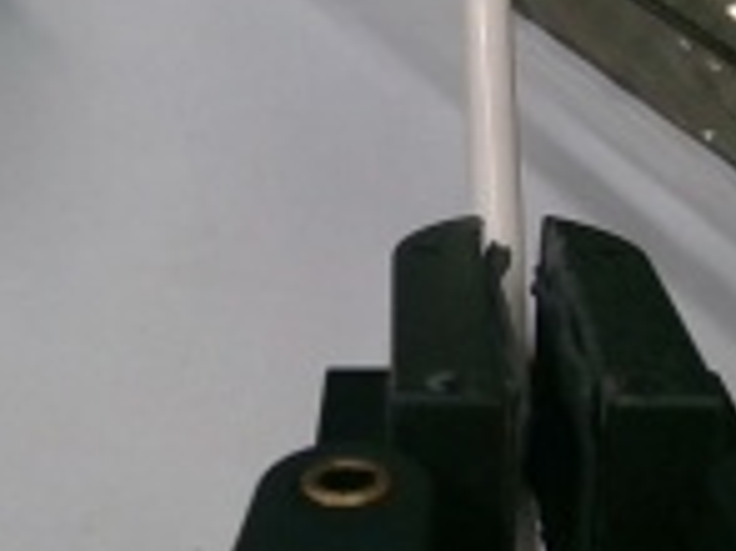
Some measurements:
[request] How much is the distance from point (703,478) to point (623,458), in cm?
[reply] Roughly 0.5 cm
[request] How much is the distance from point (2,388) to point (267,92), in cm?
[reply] Roughly 9.2 cm
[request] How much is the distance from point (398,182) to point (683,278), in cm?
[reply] Roughly 6.6 cm
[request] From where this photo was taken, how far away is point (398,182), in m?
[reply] Roughly 0.243 m
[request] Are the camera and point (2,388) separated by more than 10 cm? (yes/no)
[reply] Yes
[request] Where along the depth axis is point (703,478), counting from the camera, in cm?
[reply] Roughly 7.1 cm
